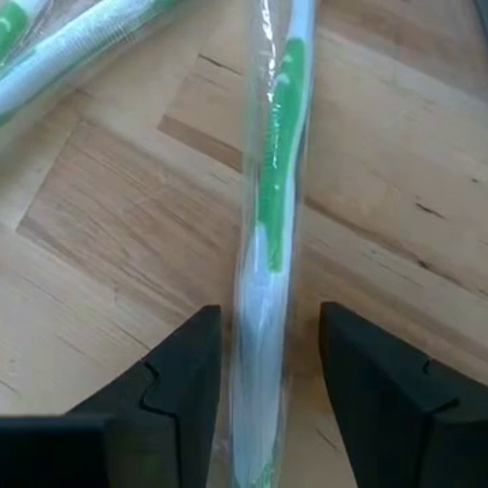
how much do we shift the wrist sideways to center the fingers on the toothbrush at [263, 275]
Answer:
left by 0.4 centimetres
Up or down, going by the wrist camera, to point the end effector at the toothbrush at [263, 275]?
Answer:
up
